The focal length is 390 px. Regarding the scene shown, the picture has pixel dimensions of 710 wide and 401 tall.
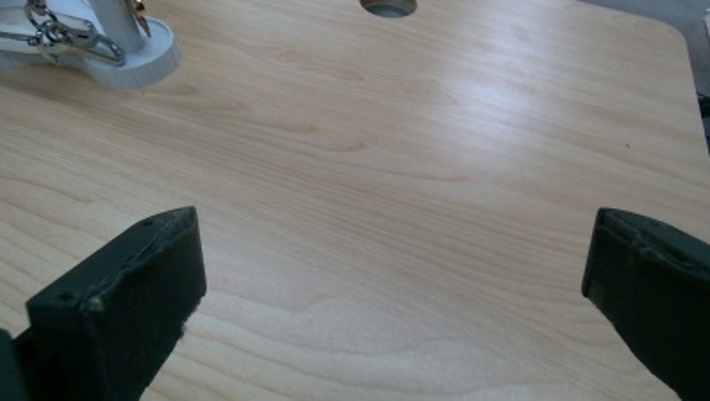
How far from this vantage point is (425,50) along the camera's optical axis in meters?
0.29

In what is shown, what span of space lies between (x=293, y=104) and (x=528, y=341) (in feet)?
0.63

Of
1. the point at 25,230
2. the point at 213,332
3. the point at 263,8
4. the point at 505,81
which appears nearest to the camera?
the point at 213,332

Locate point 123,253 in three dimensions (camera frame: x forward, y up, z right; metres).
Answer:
(0.067, -0.009, -0.040)

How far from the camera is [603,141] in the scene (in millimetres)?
252

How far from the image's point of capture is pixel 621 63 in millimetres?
301

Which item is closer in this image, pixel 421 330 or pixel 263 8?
pixel 421 330

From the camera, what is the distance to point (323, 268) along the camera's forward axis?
0.628ft

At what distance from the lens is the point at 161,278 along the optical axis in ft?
0.24

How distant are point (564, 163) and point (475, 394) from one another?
0.15m

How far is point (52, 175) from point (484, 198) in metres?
0.24

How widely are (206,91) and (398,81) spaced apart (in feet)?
0.43

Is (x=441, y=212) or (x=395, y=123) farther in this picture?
(x=395, y=123)

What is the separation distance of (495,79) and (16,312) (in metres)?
0.31

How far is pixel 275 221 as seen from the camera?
8.03 inches

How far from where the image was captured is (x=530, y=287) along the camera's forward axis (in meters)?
0.19

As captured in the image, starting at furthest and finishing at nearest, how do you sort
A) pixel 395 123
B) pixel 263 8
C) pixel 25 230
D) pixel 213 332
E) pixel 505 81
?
pixel 263 8 → pixel 505 81 → pixel 395 123 → pixel 25 230 → pixel 213 332

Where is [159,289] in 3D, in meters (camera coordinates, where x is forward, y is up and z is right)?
(0.071, -0.016, -0.036)

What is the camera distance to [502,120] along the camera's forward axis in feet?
0.84

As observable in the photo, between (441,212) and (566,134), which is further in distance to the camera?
(566,134)

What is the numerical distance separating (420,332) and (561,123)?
177 millimetres

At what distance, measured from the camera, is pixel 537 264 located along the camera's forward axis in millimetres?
200

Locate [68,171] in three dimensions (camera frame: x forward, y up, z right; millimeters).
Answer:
(214, 16, -157)
